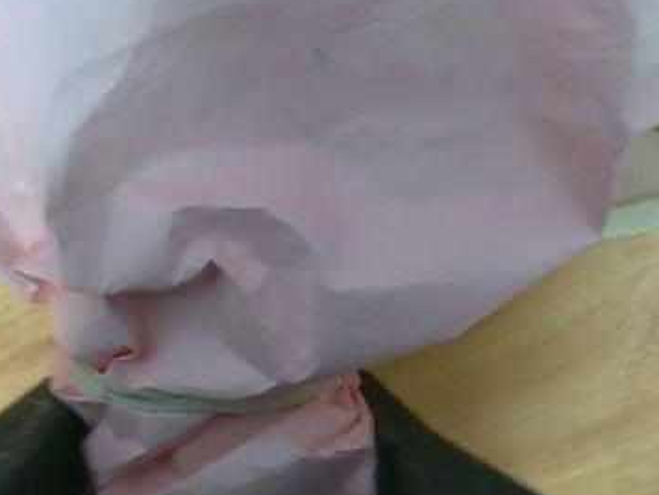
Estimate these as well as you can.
At what distance from the camera does pixel 656,50 appear?
[A] 6.3 in
[B] 9.6 in
[C] 4.1 in
C
For the log: distance between pixel 596,78 and the crumpled paper at 310,82?
[A] 1.5 in
[B] 2.2 in
[C] 3.2 in
[D] 1.0 in
A
Depth estimate for the crumpled paper at 310,82, please.
[A] 1.1 in
[B] 2.0 in
[C] 3.6 in
C
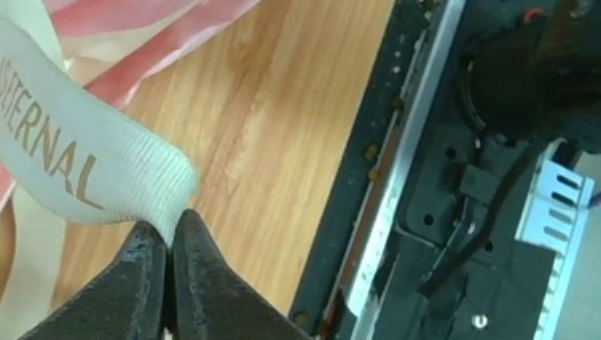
At what distance from the camera does pixel 421,26 appear?
[A] 7.8 in
[B] 16.6 in
B
For the log: distance between the beige ribbon at 39,125 and pixel 211,48?
[A] 8.7 in
[B] 39.2 in
[C] 14.3 in
[D] 23.7 in
A
Depth estimate for the beige ribbon at 39,125, please.
[A] 2.7 in
[B] 4.0 in
[C] 6.0 in
[D] 1.8 in
C
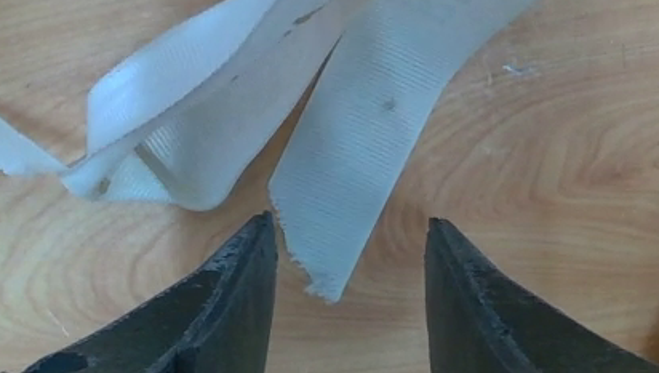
At what distance from the camera does pixel 514,213 appear?
[A] 6.2 in
[B] 3.2 in
[C] 0.9 in
[D] 1.7 in
A
For the log: distance between pixel 386,13 and pixel 263,271?
[A] 2.2 in
[B] 1.1 in
A
Depth estimate for pixel 466,335, please.
[A] 3.7 in
[B] 2.1 in
A
